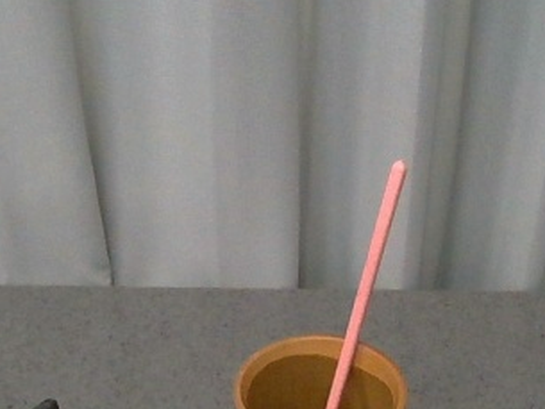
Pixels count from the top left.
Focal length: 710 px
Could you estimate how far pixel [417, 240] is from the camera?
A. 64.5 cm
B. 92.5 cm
A. 64.5 cm
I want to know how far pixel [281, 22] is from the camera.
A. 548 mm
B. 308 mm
A. 548 mm
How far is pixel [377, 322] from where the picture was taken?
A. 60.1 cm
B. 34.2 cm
A. 60.1 cm
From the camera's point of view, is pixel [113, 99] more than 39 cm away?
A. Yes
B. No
A. Yes
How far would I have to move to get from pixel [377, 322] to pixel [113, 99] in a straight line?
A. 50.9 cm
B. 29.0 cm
B. 29.0 cm
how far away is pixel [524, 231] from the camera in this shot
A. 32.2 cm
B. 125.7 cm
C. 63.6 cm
C. 63.6 cm
